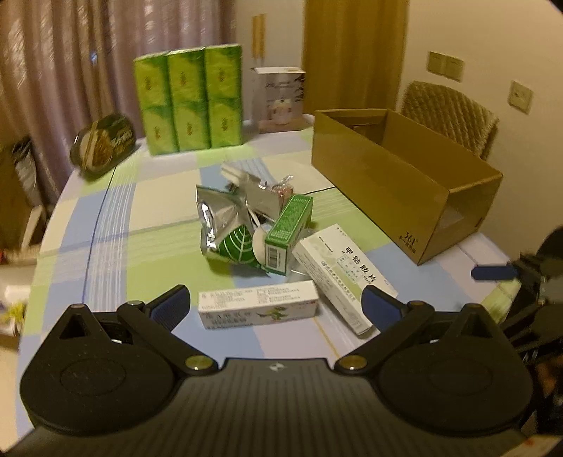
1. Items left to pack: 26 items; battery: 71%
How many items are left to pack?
26 items
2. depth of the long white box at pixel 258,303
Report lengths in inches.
10.3
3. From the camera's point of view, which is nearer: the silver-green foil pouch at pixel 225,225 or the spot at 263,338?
spot at 263,338
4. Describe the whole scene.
A table with a pale striped cloth holds white and green packages, shiny packets and an open brown cardboard box. More green packs and a white carton stand along the far edge, with curtains and a chair behind. Black gripper parts reach in from the bottom of the view.
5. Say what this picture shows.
It shows a robot gripper's view of a table with assorted packages and an open cardboard box.
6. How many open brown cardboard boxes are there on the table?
There is one open brown cardboard box on the table.
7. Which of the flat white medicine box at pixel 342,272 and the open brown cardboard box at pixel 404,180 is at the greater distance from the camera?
open brown cardboard box
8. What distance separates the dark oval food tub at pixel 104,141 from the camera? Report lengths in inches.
20.4
